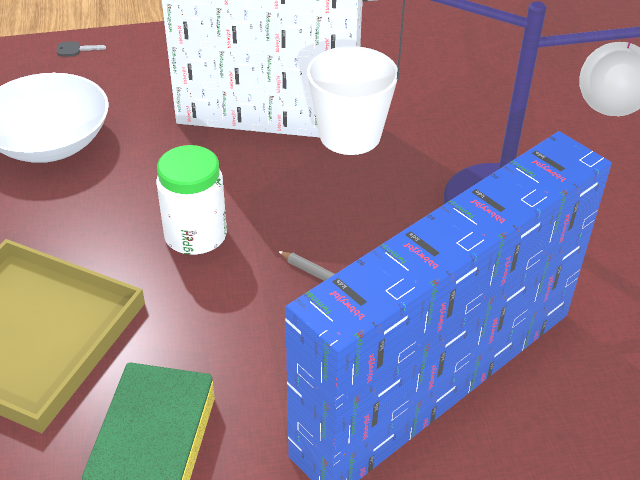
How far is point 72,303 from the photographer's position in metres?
0.885

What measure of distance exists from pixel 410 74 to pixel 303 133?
6.96 inches

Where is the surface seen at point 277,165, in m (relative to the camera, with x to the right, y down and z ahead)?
(-0.046, -0.081, 1.033)

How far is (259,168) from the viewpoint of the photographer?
3.378ft

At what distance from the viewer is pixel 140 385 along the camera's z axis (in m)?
0.783

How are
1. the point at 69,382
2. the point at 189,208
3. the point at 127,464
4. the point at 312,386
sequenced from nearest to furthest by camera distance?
the point at 312,386, the point at 127,464, the point at 69,382, the point at 189,208

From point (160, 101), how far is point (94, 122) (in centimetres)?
9.1

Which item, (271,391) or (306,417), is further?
(271,391)

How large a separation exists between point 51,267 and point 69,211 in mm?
86

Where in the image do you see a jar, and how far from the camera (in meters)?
[191, 199], 0.879 meters

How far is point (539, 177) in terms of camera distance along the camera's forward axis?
0.740m

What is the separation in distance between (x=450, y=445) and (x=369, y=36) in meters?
0.609

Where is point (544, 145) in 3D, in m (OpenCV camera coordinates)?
(0.180, -0.076, 0.768)

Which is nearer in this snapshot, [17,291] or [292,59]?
[17,291]

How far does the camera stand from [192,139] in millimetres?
1064

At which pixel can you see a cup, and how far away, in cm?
(351, 114), 88.4 cm

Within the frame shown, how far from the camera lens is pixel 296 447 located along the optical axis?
75.0cm

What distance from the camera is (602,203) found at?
99.6 centimetres

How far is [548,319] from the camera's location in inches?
33.68
